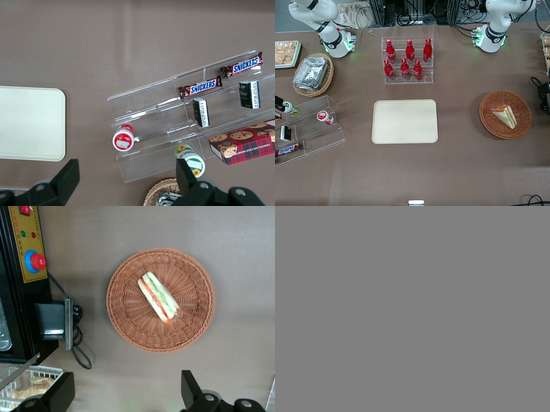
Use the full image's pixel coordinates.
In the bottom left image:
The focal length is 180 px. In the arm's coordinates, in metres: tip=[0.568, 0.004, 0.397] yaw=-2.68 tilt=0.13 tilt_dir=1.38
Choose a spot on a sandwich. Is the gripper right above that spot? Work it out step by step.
Sandwich: at (158, 296)
Spot straight below the gripper: (156, 301)
Offset right in the picture: about 0.006 m
Offset up in the picture: about 0.012 m
Picture right, in the arm's axes = (cos(yaw), sin(yaw)) = (cos(-2.68), sin(-2.68)) = (-0.895, -0.445)
Picture up, in the arm's axes = (-sin(yaw), cos(yaw)) = (0.445, -0.895)
Move = offset right * picture right + offset up * picture up = 0.006 * (-0.895, -0.445) + 0.012 * (0.445, -0.895) = (0.000, -0.013) m
Goal = tip + move = (0.568, 0.004) + (0.000, -0.013) = (0.568, -0.009) m
Distance to move = sqrt(0.000^2 + (-0.013)^2) = 0.013 m
Lined up (within 0.02 m)? 0.013 < 0.02, so yes
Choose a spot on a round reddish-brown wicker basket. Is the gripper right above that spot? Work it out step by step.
Round reddish-brown wicker basket: at (123, 319)
Spot straight below the gripper: (156, 301)
Offset right in the picture: about -0.100 m
Offset up in the picture: about -0.070 m
Picture right, in the arm's axes = (cos(yaw), sin(yaw)) = (cos(-2.68), sin(-2.68)) = (-0.895, -0.445)
Picture up, in the arm's axes = (-sin(yaw), cos(yaw)) = (0.445, -0.895)
Move = offset right * picture right + offset up * picture up = -0.100 * (-0.895, -0.445) + (-0.070) * (0.445, -0.895) = (0.058, 0.107) m
Goal = tip + move = (0.568, 0.004) + (0.058, 0.107) = (0.626, 0.111) m
Distance to move = sqrt(0.058^2 + 0.107^2) = 0.122 m
Lined up (within 0.02 m)? 0.122 >= 0.02, so no
